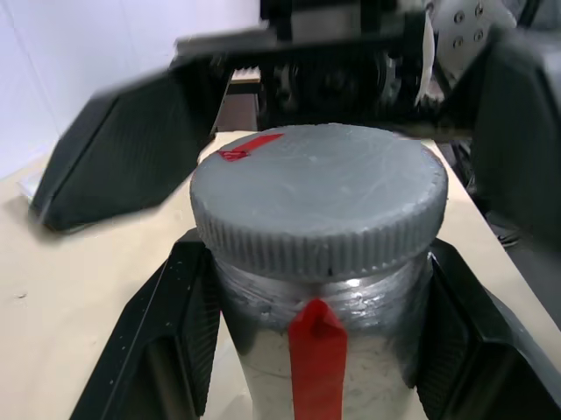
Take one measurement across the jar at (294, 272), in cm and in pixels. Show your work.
Physical span ≈ 4.1 cm
Endpoints: (217, 272), (429, 272)
Apparent span = 429 − 217 = 212 px
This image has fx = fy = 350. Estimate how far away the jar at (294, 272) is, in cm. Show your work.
Distance = focal length × physical span ÷ apparent span = 350 × 4.1 ÷ 212 = 6.8 cm
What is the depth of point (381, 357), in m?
0.065
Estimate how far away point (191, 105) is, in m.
0.096
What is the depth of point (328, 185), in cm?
6.2
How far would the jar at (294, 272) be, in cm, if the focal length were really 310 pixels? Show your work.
Distance = focal length × physical span ÷ apparent span = 310 × 4.1 ÷ 212 = 6.0 cm
